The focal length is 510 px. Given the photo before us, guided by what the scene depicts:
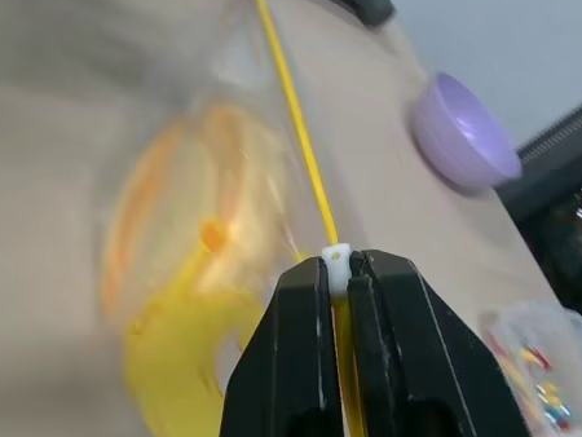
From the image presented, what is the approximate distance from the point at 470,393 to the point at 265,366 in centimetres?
2.6

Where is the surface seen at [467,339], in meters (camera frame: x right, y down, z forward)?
(0.024, 0.016, 0.068)

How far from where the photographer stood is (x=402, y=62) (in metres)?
0.65

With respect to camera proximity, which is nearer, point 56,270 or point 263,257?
point 263,257

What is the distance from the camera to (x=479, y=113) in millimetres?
537

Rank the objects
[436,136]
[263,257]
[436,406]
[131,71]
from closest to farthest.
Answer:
1. [436,406]
2. [263,257]
3. [131,71]
4. [436,136]

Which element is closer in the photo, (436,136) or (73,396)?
(73,396)

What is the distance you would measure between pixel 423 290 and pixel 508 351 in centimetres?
36.6

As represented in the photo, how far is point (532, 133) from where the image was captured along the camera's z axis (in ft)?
2.40

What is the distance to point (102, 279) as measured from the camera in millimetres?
208

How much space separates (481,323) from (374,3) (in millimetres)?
355

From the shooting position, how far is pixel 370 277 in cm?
8.3

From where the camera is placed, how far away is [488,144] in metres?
0.52

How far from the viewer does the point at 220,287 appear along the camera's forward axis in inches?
5.68

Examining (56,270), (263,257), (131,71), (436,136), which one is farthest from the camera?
(436,136)

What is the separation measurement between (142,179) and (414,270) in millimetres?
130

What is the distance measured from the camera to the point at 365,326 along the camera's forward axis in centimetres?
7.2

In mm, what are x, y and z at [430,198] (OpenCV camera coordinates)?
(130, -19, 477)

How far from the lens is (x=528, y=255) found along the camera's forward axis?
1.838 feet

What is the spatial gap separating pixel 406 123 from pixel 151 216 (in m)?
0.42

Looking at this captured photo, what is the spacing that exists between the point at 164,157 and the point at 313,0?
1.393 ft

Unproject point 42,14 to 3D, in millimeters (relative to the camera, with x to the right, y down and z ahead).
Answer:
(-126, -103, 261)

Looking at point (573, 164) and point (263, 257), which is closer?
point (263, 257)
